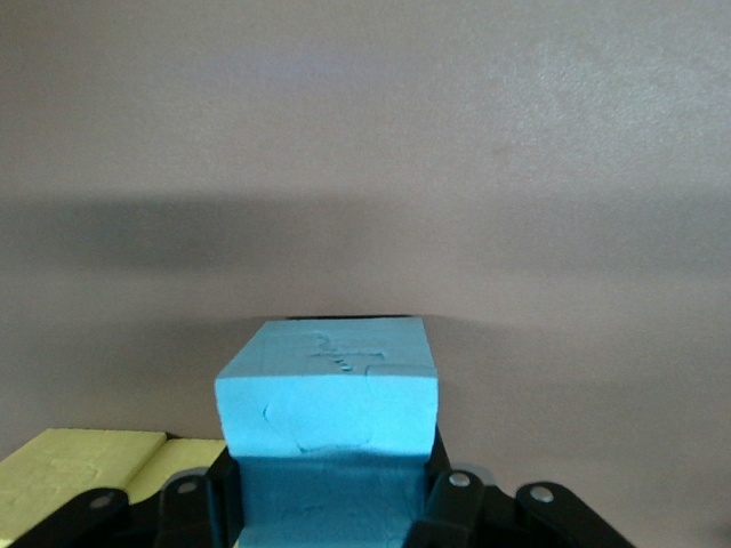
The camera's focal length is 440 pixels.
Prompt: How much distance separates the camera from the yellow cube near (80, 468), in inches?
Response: 7.2 inches

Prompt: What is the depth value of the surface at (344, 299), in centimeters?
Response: 18.3 centimeters

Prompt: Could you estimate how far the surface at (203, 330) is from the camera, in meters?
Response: 0.191 meters

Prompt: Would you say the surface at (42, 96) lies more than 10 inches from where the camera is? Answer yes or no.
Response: No

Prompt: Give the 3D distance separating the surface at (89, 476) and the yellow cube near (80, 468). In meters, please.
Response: 0.009 meters

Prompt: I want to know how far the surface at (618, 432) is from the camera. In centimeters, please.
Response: 18.9 centimeters

